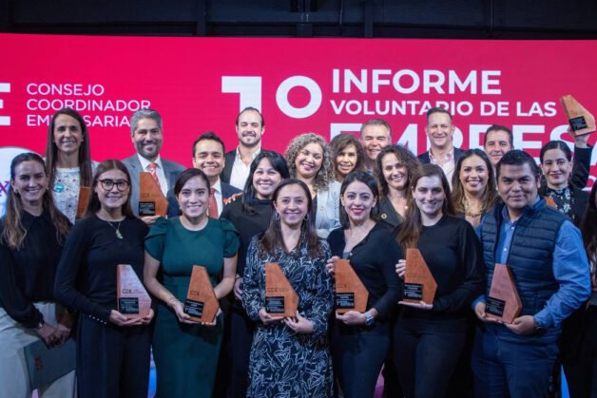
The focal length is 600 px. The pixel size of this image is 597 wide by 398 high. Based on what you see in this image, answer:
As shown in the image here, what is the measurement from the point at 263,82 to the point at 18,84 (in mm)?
2275

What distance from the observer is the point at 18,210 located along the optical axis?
2.79 m

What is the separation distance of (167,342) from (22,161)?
1.07 metres

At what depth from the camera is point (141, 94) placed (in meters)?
5.67

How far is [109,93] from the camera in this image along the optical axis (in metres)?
5.65

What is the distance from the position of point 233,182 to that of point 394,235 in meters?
1.61

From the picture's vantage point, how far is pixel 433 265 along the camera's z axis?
2787mm

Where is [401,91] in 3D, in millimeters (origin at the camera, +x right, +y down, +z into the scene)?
(980, -1021, 5643)

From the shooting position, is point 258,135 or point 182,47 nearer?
point 258,135

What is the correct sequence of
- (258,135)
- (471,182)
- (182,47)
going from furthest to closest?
(182,47), (258,135), (471,182)

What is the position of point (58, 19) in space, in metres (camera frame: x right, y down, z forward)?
(-2.78, -2.09, 7.02)

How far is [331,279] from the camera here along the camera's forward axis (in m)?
2.81

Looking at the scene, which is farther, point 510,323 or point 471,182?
point 471,182

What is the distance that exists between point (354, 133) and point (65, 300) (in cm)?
350

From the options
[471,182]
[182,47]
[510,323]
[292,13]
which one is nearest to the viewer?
[510,323]

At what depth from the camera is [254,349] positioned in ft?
9.21

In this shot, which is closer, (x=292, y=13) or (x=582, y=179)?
(x=582, y=179)

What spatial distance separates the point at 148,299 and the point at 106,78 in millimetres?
3548

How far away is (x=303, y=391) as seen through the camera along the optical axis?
2.73 m

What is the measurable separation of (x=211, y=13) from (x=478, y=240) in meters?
5.13

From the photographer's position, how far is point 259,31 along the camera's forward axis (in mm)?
7022

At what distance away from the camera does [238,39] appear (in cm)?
564

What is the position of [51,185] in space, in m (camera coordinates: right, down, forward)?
(-1.32, -0.07, 3.25)
